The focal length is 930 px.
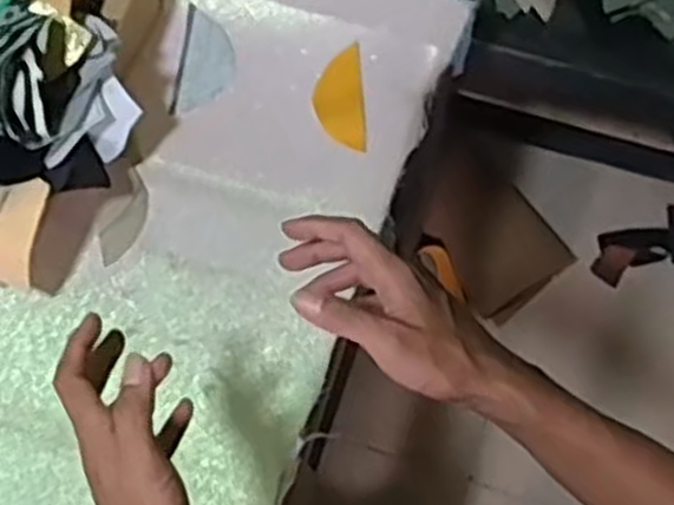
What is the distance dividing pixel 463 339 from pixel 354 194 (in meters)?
0.364

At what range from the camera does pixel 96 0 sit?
820 millimetres

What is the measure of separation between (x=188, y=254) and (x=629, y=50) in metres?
0.537

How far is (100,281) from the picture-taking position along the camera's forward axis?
848 millimetres

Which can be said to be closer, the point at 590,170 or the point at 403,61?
the point at 403,61

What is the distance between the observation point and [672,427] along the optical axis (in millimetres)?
1510

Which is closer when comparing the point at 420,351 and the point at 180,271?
the point at 420,351

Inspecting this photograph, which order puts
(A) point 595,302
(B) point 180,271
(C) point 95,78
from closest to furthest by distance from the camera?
(C) point 95,78
(B) point 180,271
(A) point 595,302

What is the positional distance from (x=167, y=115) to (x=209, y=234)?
0.413 feet

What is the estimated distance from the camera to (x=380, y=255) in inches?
21.18

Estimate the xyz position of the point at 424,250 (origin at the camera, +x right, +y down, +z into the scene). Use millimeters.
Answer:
(146, -3, 1554)

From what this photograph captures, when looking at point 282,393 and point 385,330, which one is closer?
point 385,330

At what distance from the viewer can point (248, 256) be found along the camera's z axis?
857mm

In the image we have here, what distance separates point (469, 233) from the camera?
1.576m

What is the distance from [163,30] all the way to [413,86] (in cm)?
25.0

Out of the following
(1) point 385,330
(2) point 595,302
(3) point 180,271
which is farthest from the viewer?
(2) point 595,302

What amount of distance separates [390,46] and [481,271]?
753 millimetres

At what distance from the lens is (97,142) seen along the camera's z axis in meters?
0.796

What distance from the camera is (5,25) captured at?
0.736 meters

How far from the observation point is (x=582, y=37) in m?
1.031

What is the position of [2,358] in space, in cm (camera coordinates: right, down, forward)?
(-29.8, 9.4, 83.3)

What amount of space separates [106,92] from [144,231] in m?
0.144

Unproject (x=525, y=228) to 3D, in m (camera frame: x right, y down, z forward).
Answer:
(0.322, -0.041, 1.588)
